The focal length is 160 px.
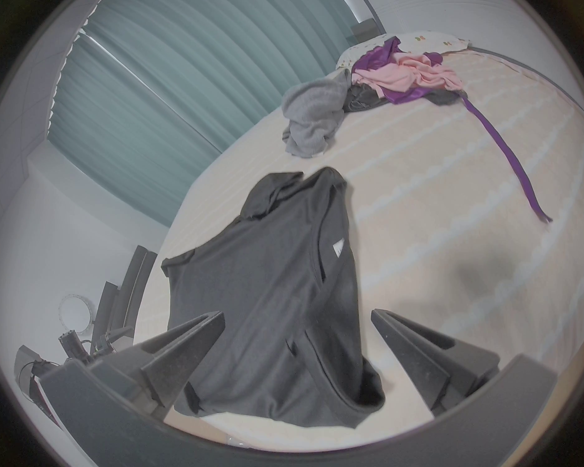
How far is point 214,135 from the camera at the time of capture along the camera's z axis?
51.56 inches

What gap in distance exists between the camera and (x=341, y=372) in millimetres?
115

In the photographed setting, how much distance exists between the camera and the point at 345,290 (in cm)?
15.7

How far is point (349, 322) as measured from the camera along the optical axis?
138 millimetres

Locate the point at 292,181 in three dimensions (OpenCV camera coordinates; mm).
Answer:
(1, -95, 285)

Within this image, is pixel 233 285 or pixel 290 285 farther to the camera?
pixel 233 285

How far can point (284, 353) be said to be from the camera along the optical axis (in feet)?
0.510

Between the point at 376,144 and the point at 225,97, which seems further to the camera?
the point at 225,97

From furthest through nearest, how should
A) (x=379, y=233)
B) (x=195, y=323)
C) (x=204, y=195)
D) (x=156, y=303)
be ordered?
1. (x=204, y=195)
2. (x=156, y=303)
3. (x=379, y=233)
4. (x=195, y=323)

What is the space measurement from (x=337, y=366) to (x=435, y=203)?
19.6cm

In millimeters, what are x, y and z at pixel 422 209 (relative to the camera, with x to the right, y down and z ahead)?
(144, -27, 146)

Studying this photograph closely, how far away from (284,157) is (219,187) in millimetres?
375

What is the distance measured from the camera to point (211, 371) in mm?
192

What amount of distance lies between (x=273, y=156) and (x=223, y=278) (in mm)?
360

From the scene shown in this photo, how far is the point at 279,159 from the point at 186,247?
1.438 feet

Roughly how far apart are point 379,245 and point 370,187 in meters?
0.086

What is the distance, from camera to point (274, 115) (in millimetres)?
843

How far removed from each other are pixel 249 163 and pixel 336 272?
0.519 metres

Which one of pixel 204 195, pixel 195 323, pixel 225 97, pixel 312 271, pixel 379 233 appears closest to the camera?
pixel 195 323

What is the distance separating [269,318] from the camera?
0.191 m

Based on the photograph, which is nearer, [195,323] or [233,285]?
[195,323]

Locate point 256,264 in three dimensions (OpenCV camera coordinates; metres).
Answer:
(-0.058, 0.050, 0.255)

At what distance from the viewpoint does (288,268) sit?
214 mm
